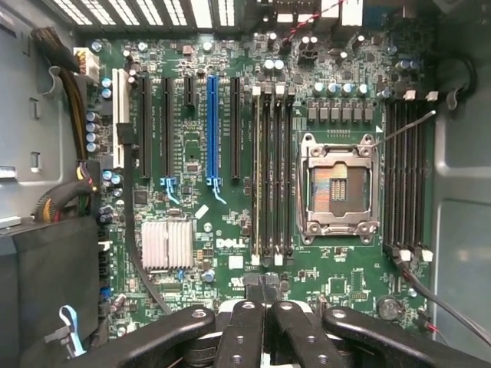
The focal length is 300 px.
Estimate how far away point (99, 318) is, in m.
0.275
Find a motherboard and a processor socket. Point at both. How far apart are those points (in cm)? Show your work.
Motherboard: at (263, 174), depth ≈ 27.9 cm
Processor socket: at (338, 188), depth ≈ 28.1 cm
Difference in the image plane ≈ 7.1 cm
Depth difference = 28.1 − 27.9 = 0.2 cm
Total distance = √(difference in the image plane² + depth difference²) = √(7.1² + 0.2²) = 7.1 cm
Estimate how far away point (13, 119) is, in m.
0.196
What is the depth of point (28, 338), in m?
0.173
